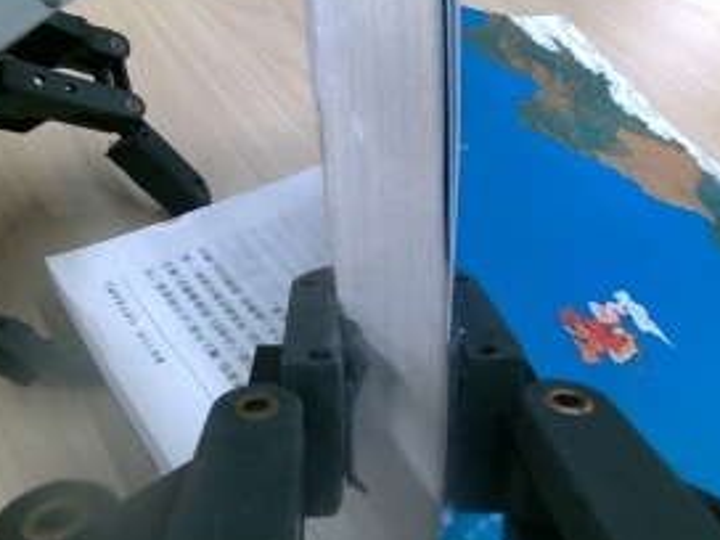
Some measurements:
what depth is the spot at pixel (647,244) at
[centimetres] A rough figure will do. about 25 centimetres
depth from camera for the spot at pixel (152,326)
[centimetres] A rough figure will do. about 17 centimetres
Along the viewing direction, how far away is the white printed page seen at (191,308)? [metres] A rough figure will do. about 0.18 metres
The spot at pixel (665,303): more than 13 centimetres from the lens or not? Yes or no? yes
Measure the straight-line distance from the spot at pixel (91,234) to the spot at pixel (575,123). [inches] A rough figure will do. about 9 inches
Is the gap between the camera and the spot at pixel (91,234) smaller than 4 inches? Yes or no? no
